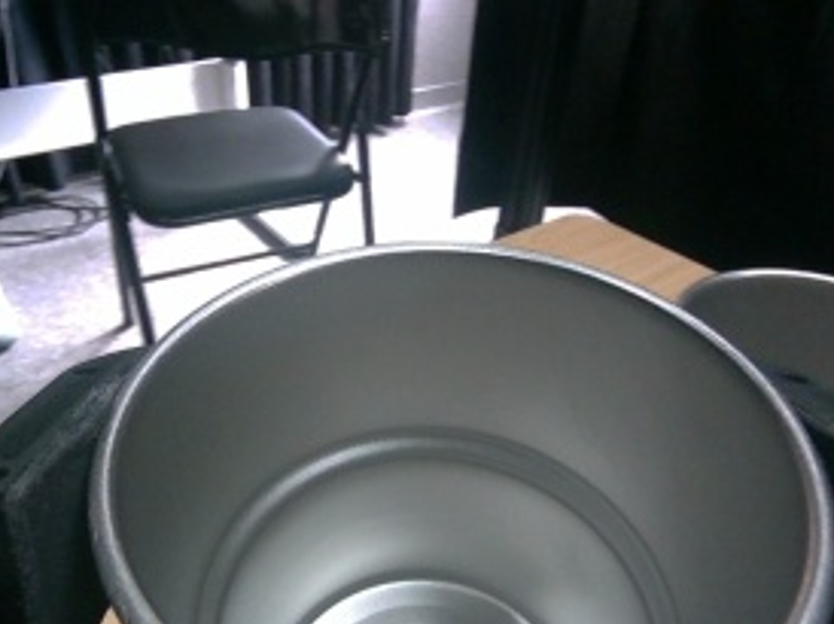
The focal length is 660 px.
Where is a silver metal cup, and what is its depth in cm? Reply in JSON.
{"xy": [448, 503], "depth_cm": 11.0}
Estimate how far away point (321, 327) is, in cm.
9.6
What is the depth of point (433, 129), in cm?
241.9
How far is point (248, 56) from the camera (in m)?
0.93
